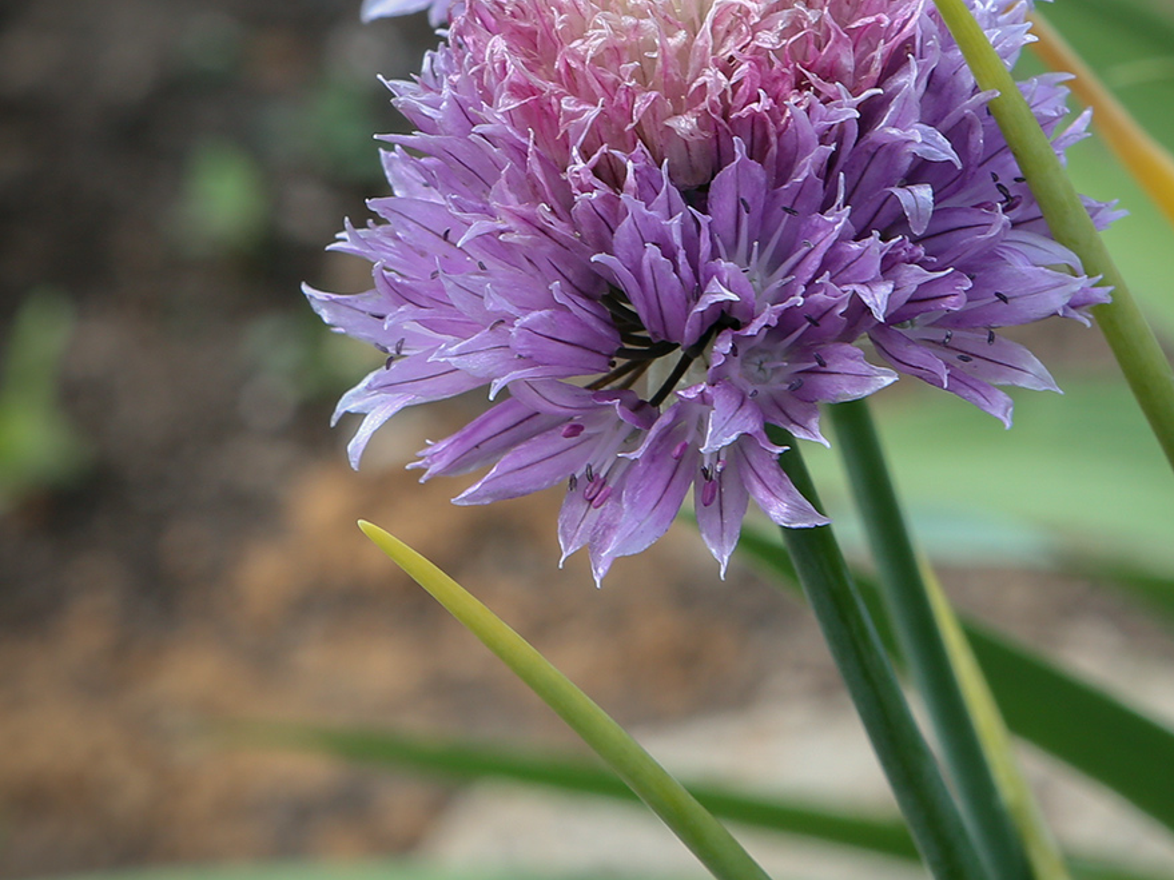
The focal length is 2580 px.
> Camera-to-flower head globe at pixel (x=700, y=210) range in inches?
About 4.7 inches.
